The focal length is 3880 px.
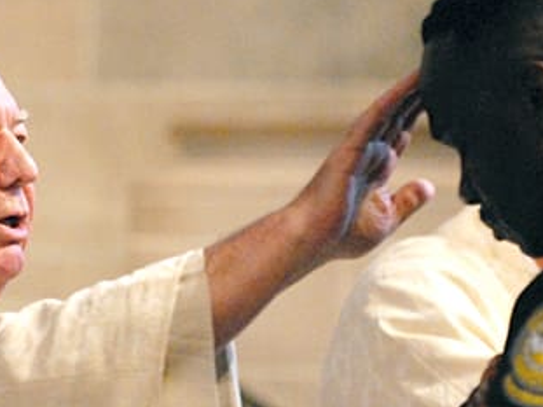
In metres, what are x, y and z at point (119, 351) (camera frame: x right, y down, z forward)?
(-0.19, 0.18, 4.76)

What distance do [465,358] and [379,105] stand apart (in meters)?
2.06

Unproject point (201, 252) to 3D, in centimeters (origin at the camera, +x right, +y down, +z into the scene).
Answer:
(-9, 6, 482)

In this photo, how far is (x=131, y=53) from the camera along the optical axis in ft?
46.7

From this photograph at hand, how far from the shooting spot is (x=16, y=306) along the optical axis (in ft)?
44.9

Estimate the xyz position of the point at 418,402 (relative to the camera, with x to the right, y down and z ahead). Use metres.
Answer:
(0.25, 0.34, 6.71)

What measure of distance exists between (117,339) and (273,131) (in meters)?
8.67

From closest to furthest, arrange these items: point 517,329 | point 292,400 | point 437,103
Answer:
point 517,329 → point 437,103 → point 292,400

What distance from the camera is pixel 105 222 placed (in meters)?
14.1

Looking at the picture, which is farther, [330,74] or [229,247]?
[330,74]

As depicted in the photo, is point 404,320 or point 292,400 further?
point 292,400

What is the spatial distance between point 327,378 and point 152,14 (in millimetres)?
7116

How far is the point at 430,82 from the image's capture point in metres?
4.52

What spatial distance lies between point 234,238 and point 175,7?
945 cm

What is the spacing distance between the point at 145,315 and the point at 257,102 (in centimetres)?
866

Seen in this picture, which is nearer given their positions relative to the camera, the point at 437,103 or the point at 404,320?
the point at 437,103

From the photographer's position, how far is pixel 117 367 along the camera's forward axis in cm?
475

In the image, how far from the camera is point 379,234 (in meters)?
4.85

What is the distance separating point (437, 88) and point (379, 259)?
2959mm

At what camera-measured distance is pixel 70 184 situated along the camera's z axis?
1411 cm

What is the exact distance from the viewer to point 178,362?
4.76 m

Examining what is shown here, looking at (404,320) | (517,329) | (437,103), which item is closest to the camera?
(517,329)

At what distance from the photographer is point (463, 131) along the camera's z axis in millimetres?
4380
